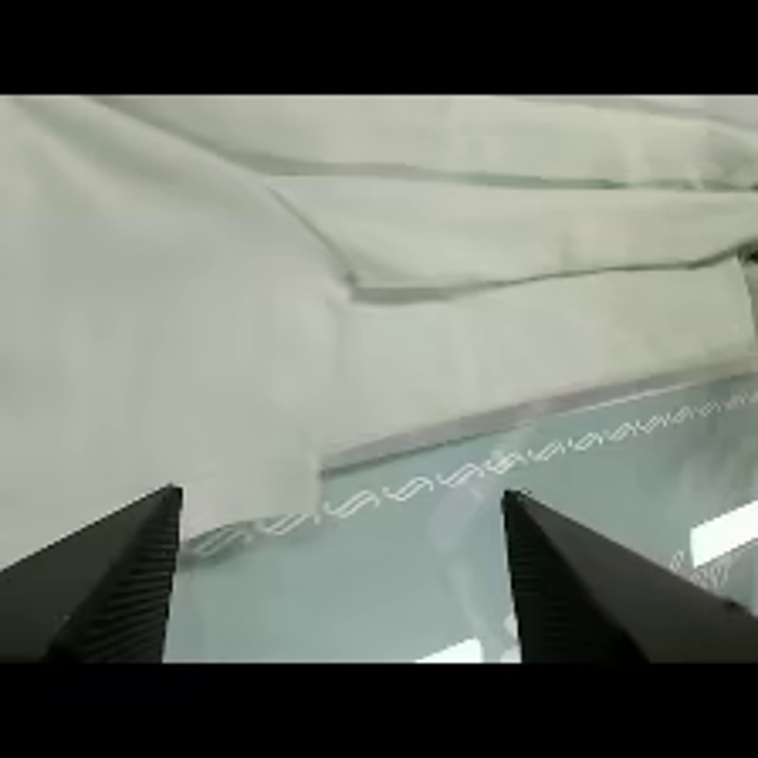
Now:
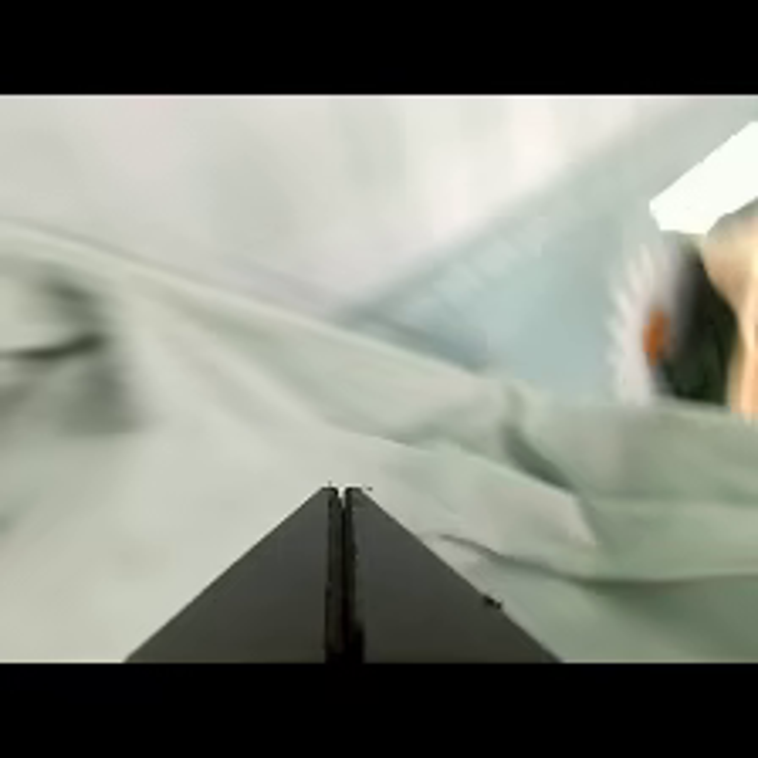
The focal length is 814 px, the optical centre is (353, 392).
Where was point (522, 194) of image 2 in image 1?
[721, 348]
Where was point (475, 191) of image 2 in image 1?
[691, 334]
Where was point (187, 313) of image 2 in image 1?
[504, 358]
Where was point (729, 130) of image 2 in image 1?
out of view
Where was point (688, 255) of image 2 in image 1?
out of view
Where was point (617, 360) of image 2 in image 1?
out of view
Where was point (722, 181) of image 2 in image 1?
out of view
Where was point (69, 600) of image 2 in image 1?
[383, 568]
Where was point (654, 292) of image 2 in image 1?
out of view
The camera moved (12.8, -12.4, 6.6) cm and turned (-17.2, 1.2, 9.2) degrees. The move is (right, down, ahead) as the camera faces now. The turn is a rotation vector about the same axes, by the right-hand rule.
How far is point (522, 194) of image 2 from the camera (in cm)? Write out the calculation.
In image 1: (721, 348)
Lens distortion: small
Corrected for the turn = (721, 348) rotated by (17.2, -1.2, -9.2) degrees = (695, 31)
Parallax in x = 695 - 522 = 173 px
Pixels from centre = 695 - 353 = 342 px
Depth = (focal length * move right - pixels from centre * move ahead) / parallax = (814 * 12.8 - 342 * 6.6) / 173 = (10419.2 - 2257.2) / 173 = 8162 / 173 = 47.2 cm
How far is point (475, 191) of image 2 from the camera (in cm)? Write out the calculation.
In image 1: (691, 334)
Lens distortion: small
Corrected for the turn = (691, 334) rotated by (17.2, -1.2, -9.2) degrees = (662, 20)
Parallax in x = 662 - 475 = 187 px
Pixels from centre = 662 - 353 = 309 px
Depth = (focal length * move right - pixels from centre * move ahead) / parallax = (814 * 12.8 - 309 * 6.6) / 187 = (10419.2 - 2039.4) / 187 = 8379.8 / 187 = 44.8 cm
